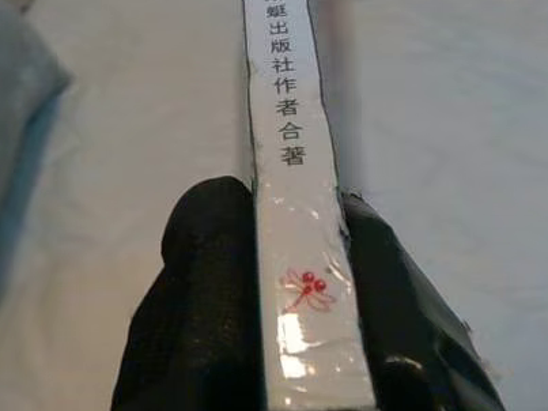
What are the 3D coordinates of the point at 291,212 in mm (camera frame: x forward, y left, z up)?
(72, -2, -1)

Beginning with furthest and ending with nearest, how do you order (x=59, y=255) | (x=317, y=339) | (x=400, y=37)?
(x=400, y=37) > (x=59, y=255) > (x=317, y=339)

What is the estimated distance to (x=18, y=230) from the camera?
1.322 feet

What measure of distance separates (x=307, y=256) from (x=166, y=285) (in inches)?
0.73

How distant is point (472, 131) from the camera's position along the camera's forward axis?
1.398 feet

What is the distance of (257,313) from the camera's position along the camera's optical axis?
0.218ft

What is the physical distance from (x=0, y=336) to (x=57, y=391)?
2.32 inches

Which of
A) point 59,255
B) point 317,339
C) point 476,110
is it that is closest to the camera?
point 317,339

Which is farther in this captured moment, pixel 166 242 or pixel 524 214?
pixel 524 214

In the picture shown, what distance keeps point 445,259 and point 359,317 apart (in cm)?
29.9

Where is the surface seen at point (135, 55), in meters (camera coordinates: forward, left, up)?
(0.584, 0.151, 0.163)

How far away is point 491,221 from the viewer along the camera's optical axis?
1.194 ft

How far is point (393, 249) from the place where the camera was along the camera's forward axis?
73 mm

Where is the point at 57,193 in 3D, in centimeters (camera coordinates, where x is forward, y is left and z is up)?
(42.8, 17.1, 0.9)

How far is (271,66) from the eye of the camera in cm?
8.7

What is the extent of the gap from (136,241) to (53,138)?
17.5cm

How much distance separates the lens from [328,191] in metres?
0.074

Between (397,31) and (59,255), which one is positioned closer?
(59,255)

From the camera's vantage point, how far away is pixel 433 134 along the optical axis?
0.429 m

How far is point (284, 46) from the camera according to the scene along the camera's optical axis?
0.292ft

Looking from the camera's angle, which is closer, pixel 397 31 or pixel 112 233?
pixel 112 233

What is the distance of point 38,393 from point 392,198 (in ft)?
0.824
